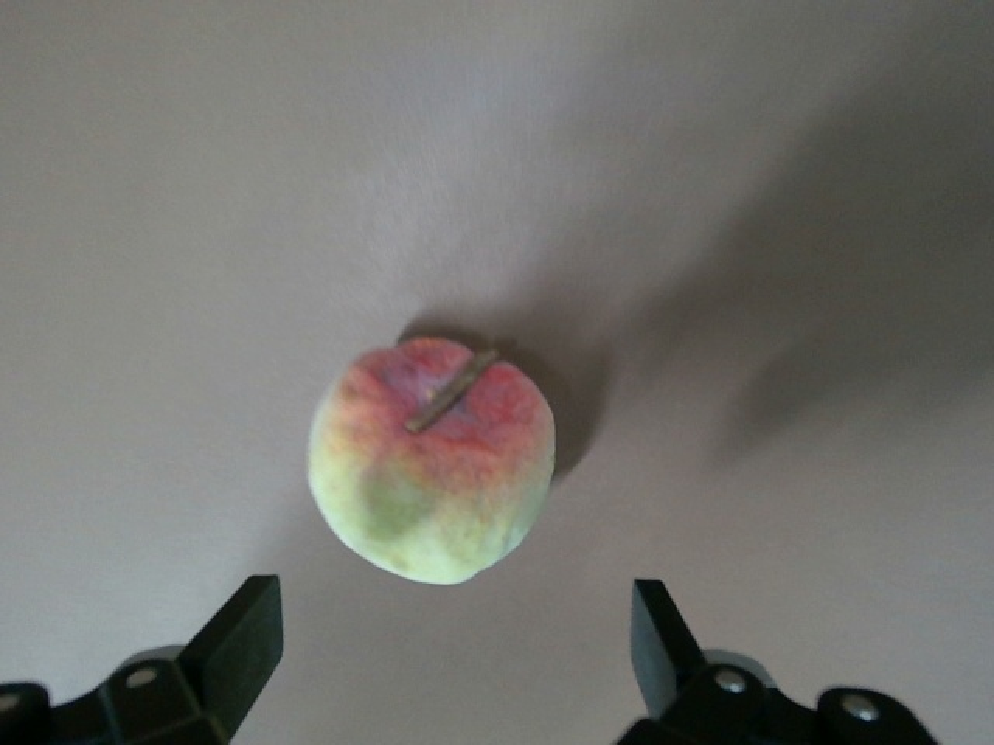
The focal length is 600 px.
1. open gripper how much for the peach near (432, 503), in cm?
about 7.3 cm
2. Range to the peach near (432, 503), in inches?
about 6.4 in
